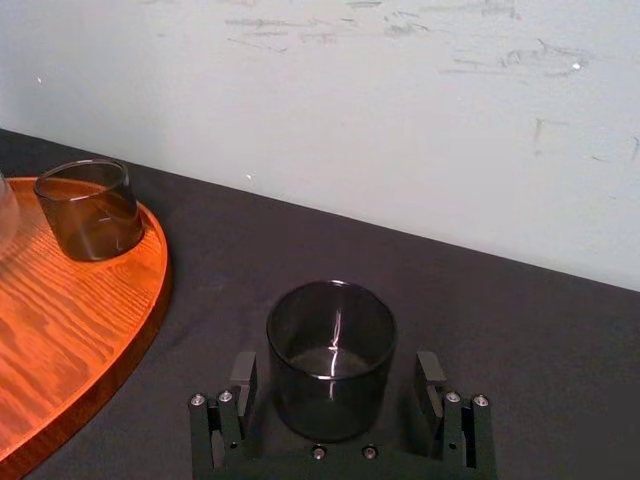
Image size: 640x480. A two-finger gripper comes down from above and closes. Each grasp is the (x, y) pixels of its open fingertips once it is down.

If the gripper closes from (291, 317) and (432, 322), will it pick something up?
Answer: No

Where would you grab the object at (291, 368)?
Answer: [[251, 352], [409, 363]]

